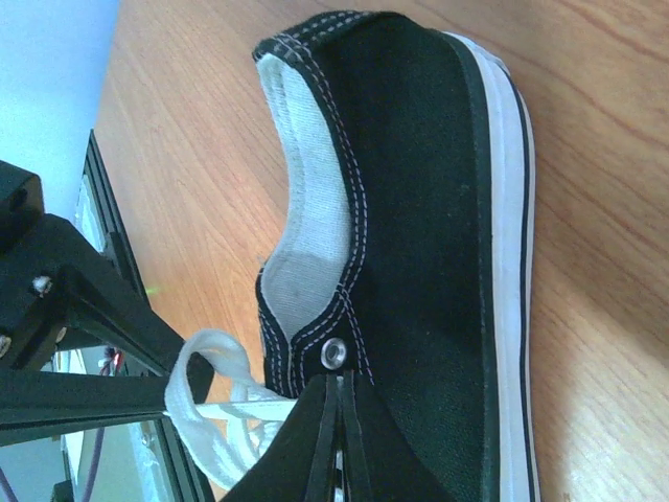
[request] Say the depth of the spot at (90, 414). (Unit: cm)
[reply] 12.2 centimetres
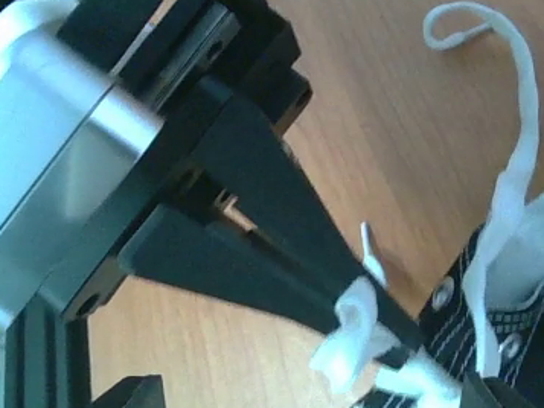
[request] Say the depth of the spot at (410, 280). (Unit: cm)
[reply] 24.4 centimetres
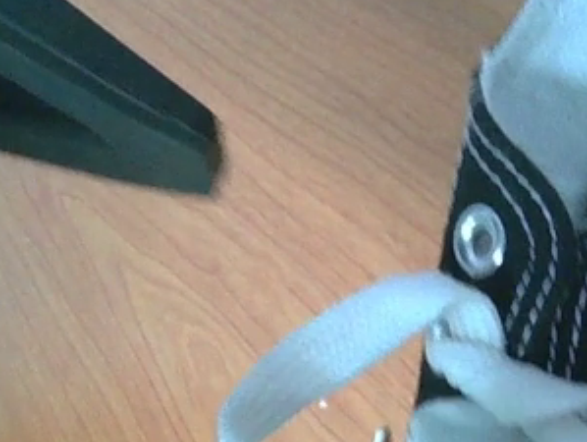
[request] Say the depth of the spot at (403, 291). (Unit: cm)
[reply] 10.6 centimetres
